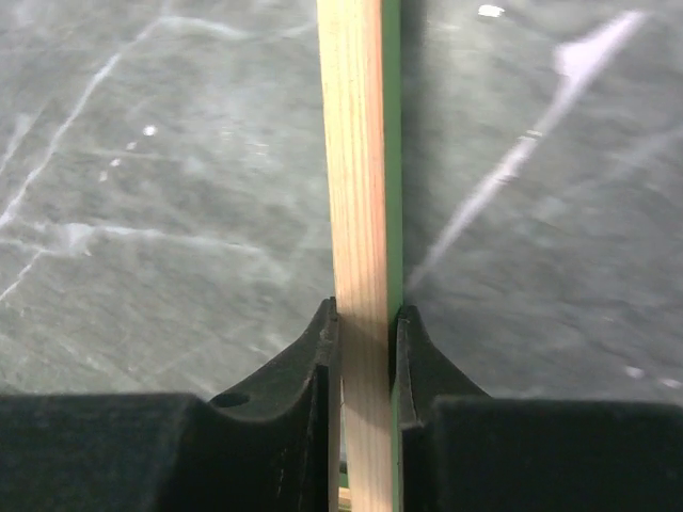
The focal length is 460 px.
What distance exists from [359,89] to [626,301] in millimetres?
95

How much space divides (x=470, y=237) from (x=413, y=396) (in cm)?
7.1

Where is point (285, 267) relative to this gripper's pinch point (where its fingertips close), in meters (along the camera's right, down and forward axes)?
(-0.030, -0.014, 0.014)

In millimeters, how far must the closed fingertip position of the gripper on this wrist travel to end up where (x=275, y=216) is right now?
46

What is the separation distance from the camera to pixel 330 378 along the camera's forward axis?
91mm

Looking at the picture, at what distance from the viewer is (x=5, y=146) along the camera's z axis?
7.48 inches

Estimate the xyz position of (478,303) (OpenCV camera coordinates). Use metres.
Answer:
(0.043, 0.015, 0.141)

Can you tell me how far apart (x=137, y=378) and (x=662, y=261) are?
0.21 m

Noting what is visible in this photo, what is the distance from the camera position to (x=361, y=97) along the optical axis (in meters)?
0.10

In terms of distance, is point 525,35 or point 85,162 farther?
point 85,162

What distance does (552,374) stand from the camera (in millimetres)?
140

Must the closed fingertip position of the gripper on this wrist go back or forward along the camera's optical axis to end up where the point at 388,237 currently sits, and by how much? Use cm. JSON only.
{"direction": "back", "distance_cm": 3.0}

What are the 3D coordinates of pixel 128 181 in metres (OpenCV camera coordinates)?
(-0.076, -0.027, 0.174)

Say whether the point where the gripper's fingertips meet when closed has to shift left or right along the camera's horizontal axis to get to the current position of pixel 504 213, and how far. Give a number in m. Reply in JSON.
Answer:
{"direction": "right", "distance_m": 0.036}

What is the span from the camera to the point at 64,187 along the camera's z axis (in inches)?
7.35

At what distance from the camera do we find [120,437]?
0.03 metres

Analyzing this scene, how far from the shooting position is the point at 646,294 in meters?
0.12

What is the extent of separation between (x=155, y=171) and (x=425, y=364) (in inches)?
4.85

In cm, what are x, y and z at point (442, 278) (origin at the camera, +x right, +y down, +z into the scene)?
(3.2, 0.7, 14.3)

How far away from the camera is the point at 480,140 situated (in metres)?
0.12

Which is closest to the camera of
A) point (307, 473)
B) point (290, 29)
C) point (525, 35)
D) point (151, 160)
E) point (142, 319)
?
point (307, 473)

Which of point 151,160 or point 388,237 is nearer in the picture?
point 388,237

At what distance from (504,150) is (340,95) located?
0.157ft

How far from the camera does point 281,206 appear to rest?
15.5 centimetres

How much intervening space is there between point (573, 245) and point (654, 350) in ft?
0.13

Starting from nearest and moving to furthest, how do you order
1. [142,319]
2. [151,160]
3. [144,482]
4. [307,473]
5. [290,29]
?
[144,482] → [307,473] → [290,29] → [151,160] → [142,319]
